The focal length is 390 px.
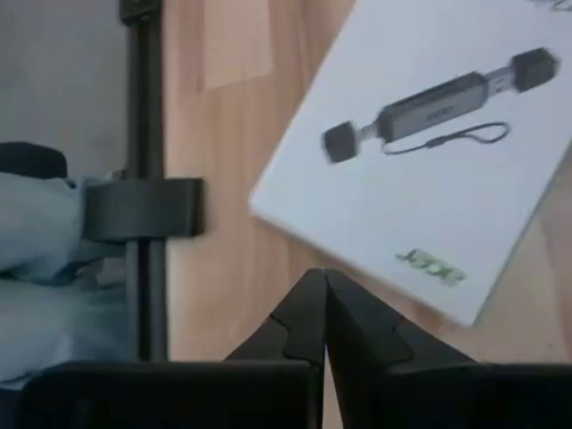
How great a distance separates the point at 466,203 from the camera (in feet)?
0.398

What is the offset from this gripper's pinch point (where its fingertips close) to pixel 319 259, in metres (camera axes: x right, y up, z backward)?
(0.001, 0.002, -0.038)

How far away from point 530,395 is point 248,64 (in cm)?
16.4

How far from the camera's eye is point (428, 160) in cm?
12.7

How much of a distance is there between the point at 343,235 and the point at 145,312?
0.314 feet

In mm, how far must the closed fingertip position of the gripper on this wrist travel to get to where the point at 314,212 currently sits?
35

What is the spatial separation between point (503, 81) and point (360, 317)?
3.85 inches

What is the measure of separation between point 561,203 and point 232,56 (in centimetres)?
14.2

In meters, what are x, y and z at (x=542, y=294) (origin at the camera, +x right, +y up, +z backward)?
(0.082, -0.026, -0.122)

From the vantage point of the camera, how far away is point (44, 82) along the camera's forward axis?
1248 mm

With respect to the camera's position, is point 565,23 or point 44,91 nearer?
point 565,23

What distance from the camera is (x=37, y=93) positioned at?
1249mm

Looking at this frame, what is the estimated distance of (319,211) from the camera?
0.450 ft

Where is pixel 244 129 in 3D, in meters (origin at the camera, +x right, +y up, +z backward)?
(-0.018, 0.037, -0.166)

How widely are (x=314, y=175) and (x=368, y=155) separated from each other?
0.068 feet

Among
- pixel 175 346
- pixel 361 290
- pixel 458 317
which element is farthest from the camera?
pixel 175 346

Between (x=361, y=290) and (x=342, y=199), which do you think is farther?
(x=342, y=199)

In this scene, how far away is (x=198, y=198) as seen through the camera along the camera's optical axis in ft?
0.544

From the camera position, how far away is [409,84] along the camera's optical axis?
13.3 centimetres

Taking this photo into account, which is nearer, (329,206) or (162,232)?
(329,206)

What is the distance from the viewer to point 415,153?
129mm

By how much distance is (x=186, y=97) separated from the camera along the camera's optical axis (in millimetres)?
179

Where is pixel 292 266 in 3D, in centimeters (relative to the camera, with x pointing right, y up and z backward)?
(0.3, -2.0, -14.9)

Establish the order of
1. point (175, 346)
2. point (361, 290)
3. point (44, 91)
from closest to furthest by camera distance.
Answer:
1. point (361, 290)
2. point (175, 346)
3. point (44, 91)

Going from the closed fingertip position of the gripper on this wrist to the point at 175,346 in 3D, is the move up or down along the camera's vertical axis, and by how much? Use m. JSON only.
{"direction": "down", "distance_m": 0.035}

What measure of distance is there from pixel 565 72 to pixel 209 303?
0.148 metres

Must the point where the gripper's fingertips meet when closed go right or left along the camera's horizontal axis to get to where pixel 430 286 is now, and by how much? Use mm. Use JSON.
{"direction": "right", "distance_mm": 34}
